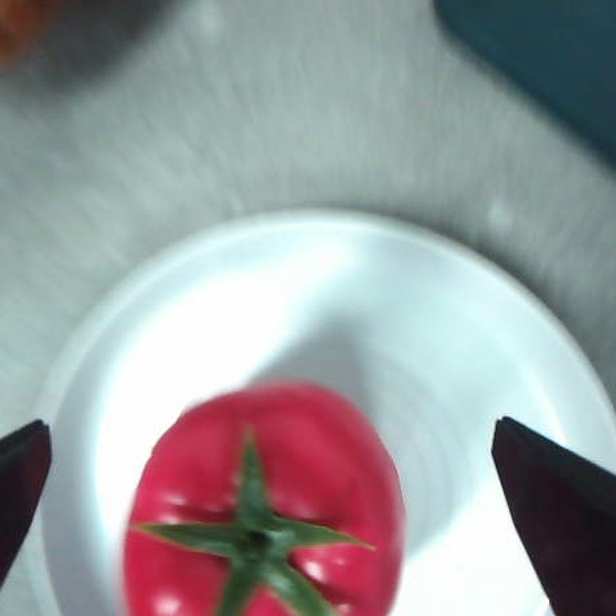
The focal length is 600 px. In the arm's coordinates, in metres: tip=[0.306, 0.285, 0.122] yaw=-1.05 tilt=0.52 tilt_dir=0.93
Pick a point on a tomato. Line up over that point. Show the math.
Tomato: pixel (265, 503)
Spot straight below the gripper: (297, 424)
Offset right in the image ≈ -0.006 m
Offset up in the image ≈ -0.017 m
Image right, in the arm's axes = (cos(yaw), sin(yaw)) = (cos(-1.05), sin(-1.05)) = (0.498, -0.867)
Image up, in the arm's axes = (-sin(yaw), cos(yaw)) = (0.867, 0.498)
Move = offset right · image right + offset up · image up = -0.006 · (0.498, -0.867) + (-0.017) · (0.867, 0.498) = (-0.018, -0.003) m
New position = tip + move = (0.306, 0.285) + (-0.018, -0.003) = (0.288, 0.282) m
Distance to move = √((-0.018)² + (-0.003)²) = 0.018 m
Lined up before the move (within 0.02 m)? 0.018 < 0.02, so yes
